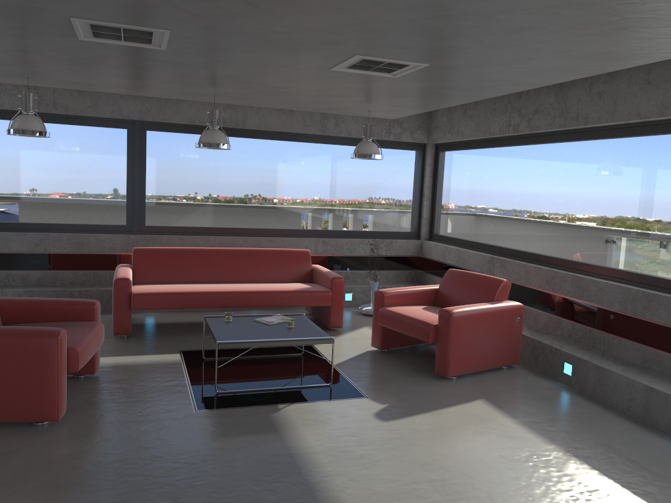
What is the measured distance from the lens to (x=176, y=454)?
12.1 ft

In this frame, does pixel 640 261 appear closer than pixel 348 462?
No

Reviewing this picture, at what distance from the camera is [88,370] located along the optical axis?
4.93m

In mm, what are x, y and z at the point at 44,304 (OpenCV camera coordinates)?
(-2416, 443, 4820)

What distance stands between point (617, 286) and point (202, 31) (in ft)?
13.9

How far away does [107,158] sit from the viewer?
757 cm

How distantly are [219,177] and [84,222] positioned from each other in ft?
6.06

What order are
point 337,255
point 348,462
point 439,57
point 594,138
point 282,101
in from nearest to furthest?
1. point 348,462
2. point 439,57
3. point 594,138
4. point 282,101
5. point 337,255

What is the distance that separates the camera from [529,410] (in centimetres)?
474

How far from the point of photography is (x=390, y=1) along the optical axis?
2806 millimetres

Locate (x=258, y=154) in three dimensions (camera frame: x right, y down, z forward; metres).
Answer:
(-1.09, -1.37, 8.21)

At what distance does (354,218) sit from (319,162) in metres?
0.99

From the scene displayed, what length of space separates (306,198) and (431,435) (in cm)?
496

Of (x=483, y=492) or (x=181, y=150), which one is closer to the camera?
(x=483, y=492)

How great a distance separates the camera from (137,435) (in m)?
3.93

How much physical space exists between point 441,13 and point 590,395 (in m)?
3.76

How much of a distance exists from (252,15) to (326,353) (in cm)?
376

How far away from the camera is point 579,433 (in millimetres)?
4339

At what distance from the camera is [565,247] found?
20.7 ft

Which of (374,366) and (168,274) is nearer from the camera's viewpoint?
(374,366)

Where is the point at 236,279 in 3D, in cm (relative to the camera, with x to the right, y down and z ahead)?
(-124, 36, 726)

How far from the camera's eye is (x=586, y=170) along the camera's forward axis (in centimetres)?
602

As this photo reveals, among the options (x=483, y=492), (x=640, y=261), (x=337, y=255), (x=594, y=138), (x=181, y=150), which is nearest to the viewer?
(x=483, y=492)
